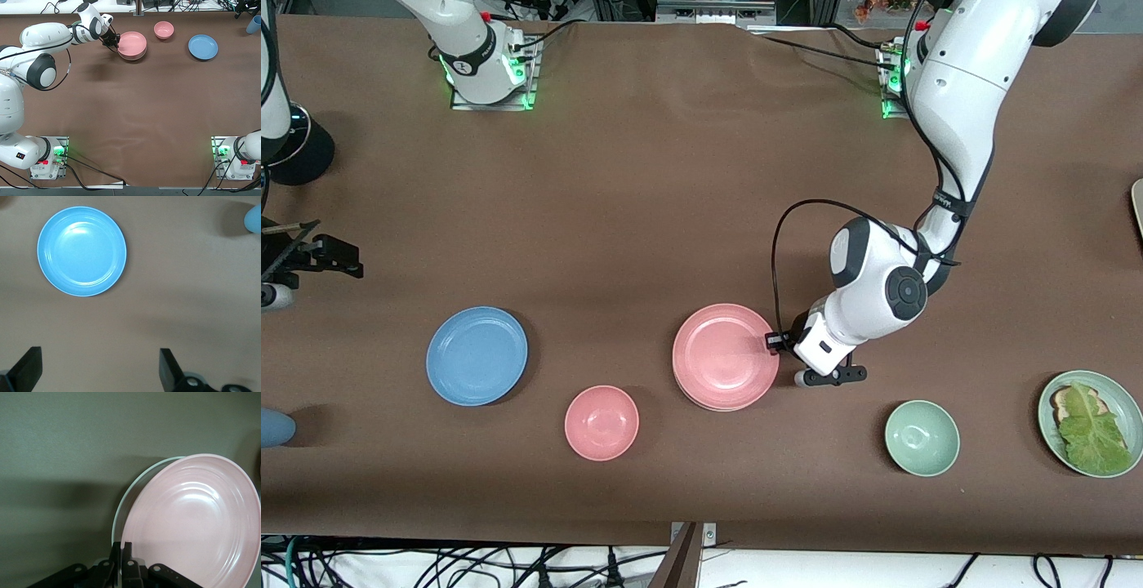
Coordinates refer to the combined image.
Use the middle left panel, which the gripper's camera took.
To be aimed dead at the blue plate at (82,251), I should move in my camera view up.
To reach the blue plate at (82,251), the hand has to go left.
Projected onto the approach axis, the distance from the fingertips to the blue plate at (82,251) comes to 31.2 cm.
